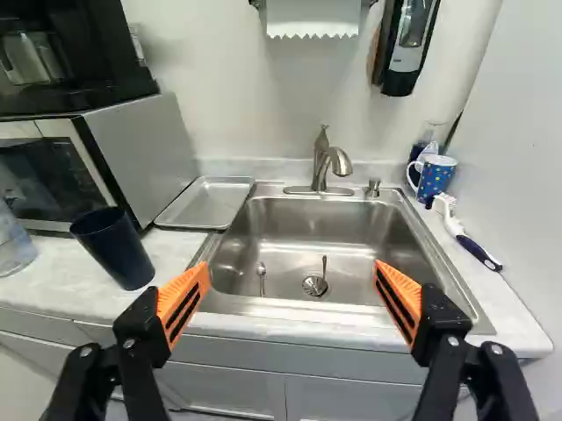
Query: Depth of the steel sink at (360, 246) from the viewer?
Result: Somewhere near 80.8 centimeters.
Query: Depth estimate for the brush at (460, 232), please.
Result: Estimated at 57.8 centimeters.
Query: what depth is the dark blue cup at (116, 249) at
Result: Estimated at 38.6 centimeters.
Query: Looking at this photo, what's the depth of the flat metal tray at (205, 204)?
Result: The camera is 72.6 centimeters from the flat metal tray at (205, 204).
